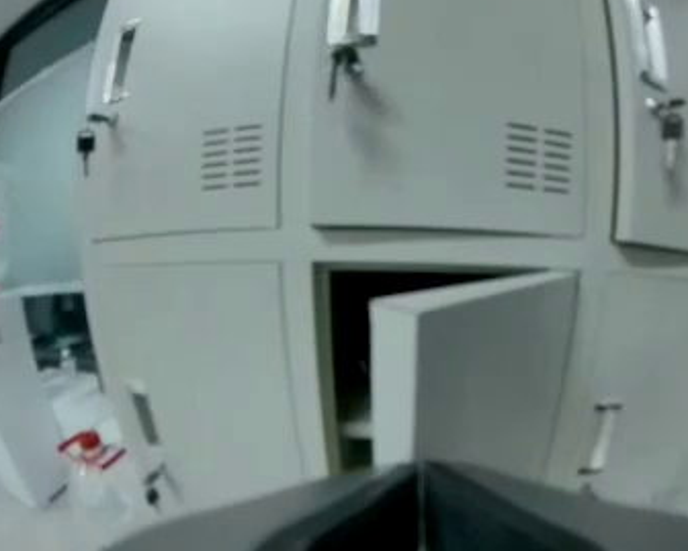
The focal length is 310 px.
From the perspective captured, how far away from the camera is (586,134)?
0.23 meters

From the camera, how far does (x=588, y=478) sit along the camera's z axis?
26.1 centimetres

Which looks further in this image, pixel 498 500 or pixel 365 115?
pixel 365 115

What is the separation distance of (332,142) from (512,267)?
20.1cm

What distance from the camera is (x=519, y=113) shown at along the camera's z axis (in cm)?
23.8

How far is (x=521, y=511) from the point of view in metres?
0.05

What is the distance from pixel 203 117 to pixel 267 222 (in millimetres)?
132

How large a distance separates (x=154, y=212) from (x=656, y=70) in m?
0.55

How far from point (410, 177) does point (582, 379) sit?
0.28 meters

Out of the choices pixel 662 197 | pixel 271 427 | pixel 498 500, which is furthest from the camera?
pixel 271 427

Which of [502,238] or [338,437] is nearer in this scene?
[502,238]

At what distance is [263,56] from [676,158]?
0.43m

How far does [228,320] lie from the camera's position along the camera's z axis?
324 mm

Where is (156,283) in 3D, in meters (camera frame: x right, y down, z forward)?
(-0.212, 0.005, 0.339)

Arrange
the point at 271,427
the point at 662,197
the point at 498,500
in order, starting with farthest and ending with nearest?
1. the point at 271,427
2. the point at 662,197
3. the point at 498,500

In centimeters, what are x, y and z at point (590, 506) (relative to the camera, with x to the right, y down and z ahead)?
(5.7, 5.6, 4.6)

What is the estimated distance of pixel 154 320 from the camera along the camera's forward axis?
1.135 feet

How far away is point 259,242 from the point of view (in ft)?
1.00

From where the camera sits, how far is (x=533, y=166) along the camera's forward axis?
241 mm

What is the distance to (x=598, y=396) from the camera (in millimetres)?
247

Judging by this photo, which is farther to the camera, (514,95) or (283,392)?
(283,392)

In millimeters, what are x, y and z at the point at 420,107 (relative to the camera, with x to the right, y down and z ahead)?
(62, -151, 253)

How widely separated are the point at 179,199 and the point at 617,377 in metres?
0.51
